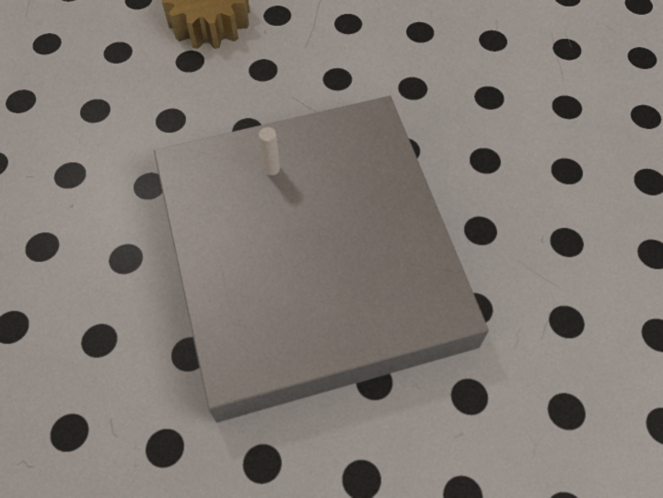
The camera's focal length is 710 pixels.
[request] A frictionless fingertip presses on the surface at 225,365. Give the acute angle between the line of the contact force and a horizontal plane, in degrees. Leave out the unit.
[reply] 90
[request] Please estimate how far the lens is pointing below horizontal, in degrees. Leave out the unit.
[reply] 62
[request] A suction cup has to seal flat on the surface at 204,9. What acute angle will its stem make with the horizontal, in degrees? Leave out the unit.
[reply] 90
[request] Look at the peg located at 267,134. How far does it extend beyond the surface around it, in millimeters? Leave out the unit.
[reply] 24
